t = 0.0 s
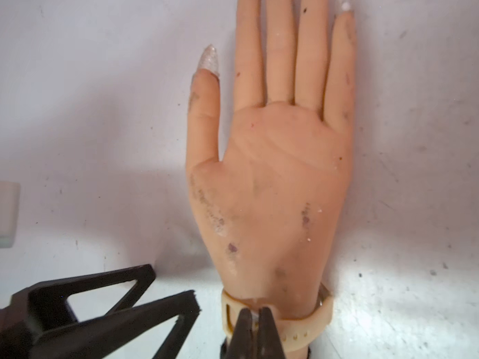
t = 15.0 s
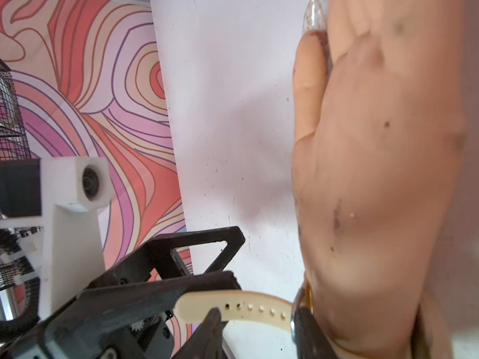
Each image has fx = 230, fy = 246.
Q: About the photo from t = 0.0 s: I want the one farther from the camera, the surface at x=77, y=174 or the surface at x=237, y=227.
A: The surface at x=77, y=174
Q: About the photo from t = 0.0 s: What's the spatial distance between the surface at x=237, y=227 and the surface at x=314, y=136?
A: Approx. 5.5 cm
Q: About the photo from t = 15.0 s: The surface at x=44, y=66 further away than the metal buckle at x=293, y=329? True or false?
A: True
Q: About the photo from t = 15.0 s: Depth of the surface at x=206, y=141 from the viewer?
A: Approx. 34.7 cm
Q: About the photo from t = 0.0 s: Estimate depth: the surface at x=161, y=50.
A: Approx. 19.8 cm
